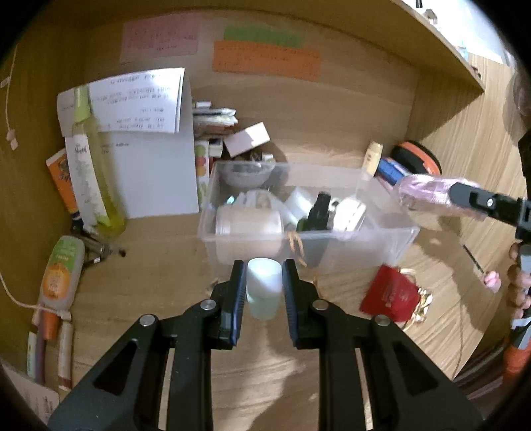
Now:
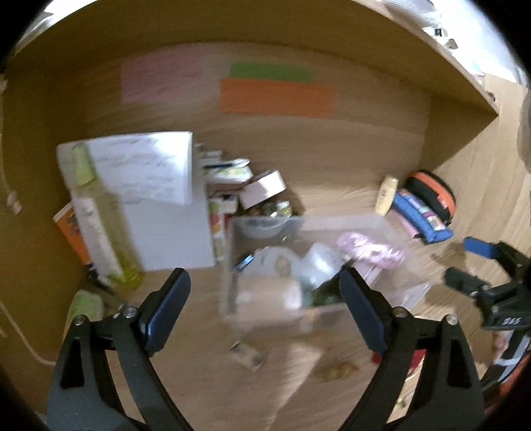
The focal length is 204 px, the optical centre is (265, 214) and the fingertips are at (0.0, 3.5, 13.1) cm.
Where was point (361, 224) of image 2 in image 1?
[345, 176]
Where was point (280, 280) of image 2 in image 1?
[261, 209]
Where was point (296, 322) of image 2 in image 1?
[277, 250]
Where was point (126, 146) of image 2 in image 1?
[124, 84]
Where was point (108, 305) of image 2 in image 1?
[89, 249]
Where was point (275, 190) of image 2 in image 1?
[261, 140]
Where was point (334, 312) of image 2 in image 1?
[316, 240]
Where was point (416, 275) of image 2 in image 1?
[401, 222]
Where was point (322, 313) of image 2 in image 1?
[303, 239]
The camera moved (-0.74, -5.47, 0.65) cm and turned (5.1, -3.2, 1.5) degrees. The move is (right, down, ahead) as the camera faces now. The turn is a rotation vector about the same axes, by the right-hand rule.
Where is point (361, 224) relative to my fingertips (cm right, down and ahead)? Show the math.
Same point in image 1: (345, 176)
Lens distortion: too large to triangulate
Estimated depth ≈ 31.8 cm
Right of the camera ≈ 16.3 cm
Down from the camera ≈ 1.7 cm
From the fingertips = (right, down, depth) - fingertips = (16.3, 1.7, 31.8) - (0.0, 3.5, 13.1) = (16.3, -1.8, 18.7) cm
Between the fingers? no
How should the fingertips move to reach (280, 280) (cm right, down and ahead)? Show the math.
Same point in image 1: (261, 209)
Lens distortion: small
With the camera's turn undone = (261, 209) rotated by (-5.1, 3.2, -1.5) degrees = (273, 227)
Disparity in y = 227 - 280 = -53 px
Pixels from centre = 227 - 214 = 13 px
Depth = (focal length × move down - pixels from centre × move ahead) / disparity = (204 × (-5.47) - 13 × 0.65) / (-53) = (-1115.88 - 8.45) / (-53) = -1124.33 / (-53) = 21.2 cm
Right of the camera ≈ 1.6 cm
Down from the camera ≈ 7.2 cm
From the fingertips = (right, down, depth) - fingertips = (1.6, 7.2, 21.2) - (0.0, 3.5, 13.1) = (1.6, 3.7, 8.1) cm
Between the fingers? no
